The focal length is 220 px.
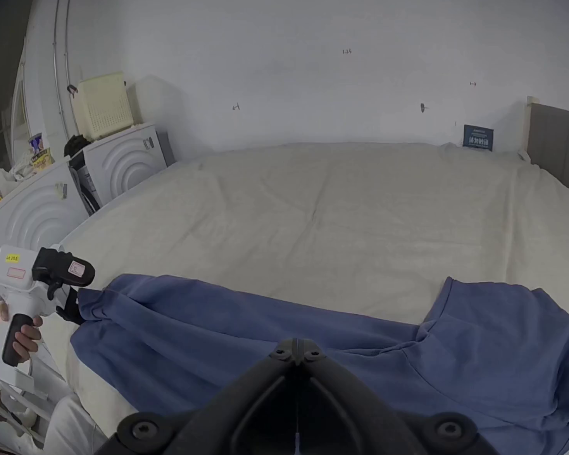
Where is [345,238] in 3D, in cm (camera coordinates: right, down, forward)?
(9.2, 1.7, 32.1)

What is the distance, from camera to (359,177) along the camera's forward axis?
1.705 feet

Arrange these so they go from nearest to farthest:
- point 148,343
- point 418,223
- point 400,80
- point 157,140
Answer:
point 148,343 → point 418,223 → point 400,80 → point 157,140

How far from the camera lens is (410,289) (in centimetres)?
22.0

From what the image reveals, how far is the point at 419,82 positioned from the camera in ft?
2.492

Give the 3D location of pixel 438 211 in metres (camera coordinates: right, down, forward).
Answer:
(0.279, -0.034, 0.339)

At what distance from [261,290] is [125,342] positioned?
18.0 cm

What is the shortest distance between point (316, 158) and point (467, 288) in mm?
631

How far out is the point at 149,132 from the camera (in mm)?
1224

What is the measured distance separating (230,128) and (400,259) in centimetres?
126.4

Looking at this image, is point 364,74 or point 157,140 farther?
point 157,140

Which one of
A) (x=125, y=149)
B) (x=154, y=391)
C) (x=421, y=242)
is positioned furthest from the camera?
(x=125, y=149)

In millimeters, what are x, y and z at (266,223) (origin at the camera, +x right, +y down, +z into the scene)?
(-33, -7, 396)

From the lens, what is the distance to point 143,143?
3.912ft

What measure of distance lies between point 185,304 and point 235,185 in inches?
17.24

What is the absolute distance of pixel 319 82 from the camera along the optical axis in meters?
0.939

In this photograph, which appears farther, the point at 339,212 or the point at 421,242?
the point at 339,212

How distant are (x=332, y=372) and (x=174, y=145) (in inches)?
68.86

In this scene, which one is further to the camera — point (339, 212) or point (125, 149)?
point (125, 149)

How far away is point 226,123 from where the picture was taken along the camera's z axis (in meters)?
1.233

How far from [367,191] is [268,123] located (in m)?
0.902

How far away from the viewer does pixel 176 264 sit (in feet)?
1.111

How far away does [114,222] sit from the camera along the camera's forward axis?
602 mm
